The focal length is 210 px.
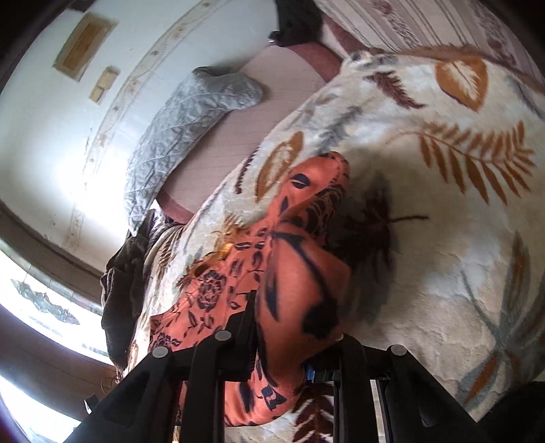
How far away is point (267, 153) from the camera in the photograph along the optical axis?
0.45 metres

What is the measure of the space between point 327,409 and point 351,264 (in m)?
0.13

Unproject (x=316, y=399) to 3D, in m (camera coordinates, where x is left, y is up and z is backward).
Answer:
(-0.033, -0.133, -0.135)

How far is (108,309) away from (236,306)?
2.164ft

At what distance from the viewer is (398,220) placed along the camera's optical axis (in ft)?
0.55

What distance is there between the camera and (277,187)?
35.2 centimetres

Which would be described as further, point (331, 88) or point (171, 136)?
point (171, 136)

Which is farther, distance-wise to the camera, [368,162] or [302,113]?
[302,113]

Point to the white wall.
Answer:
(40, 137)

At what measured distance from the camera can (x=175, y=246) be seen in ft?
1.97

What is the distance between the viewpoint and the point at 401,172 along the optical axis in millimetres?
178

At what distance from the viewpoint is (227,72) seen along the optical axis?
0.61 meters

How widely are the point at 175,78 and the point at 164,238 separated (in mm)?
648

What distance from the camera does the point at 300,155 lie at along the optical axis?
34.6cm

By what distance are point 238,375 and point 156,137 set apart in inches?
25.74

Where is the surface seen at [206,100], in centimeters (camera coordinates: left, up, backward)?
(18.3, 36.4, -43.6)

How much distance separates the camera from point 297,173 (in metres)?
0.25

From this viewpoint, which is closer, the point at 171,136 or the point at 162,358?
the point at 162,358
